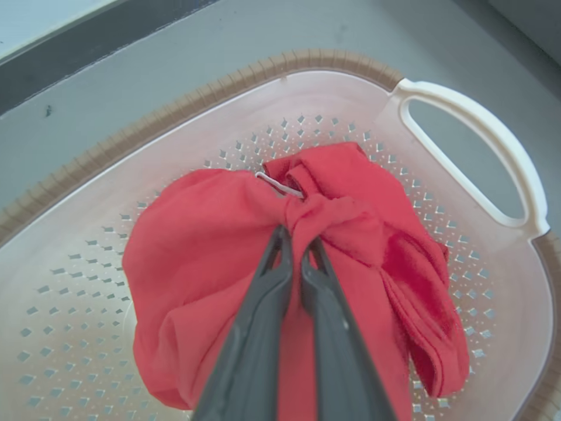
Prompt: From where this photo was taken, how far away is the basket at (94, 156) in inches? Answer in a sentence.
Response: I'd estimate 5.7 inches.

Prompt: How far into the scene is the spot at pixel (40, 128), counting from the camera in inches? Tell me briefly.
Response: Somewhere near 11.8 inches.

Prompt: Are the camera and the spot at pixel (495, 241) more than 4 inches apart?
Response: Yep.

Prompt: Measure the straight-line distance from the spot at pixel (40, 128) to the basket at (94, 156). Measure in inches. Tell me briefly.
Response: roughly 9.0 inches

